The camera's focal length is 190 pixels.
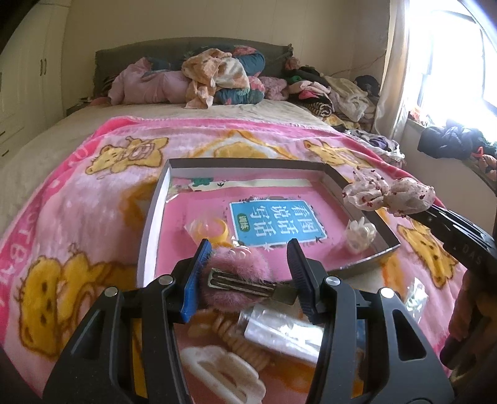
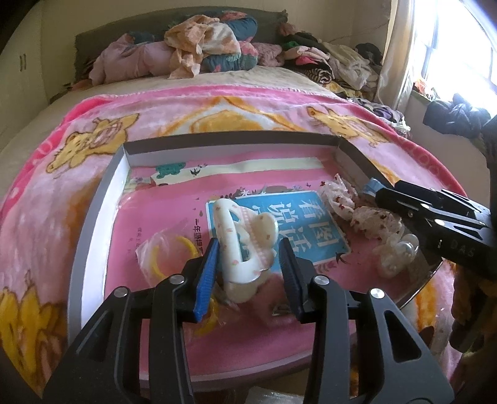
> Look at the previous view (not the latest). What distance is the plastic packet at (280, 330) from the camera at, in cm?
12.3
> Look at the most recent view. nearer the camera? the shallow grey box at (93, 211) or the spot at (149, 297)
spot at (149, 297)
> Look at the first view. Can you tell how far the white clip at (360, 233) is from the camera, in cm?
20.4
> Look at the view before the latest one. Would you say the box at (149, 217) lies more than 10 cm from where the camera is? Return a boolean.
True
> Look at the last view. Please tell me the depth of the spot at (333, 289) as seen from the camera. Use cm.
6.9
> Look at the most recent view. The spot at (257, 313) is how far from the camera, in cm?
11.4
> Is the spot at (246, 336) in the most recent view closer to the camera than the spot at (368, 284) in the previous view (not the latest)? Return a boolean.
True
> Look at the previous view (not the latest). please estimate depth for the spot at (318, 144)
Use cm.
57.7
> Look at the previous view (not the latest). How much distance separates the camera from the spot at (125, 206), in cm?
24.0
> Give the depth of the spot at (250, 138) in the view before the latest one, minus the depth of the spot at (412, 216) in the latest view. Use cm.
40.8
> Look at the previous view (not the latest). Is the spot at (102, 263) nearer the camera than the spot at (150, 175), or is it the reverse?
spot at (102, 263)
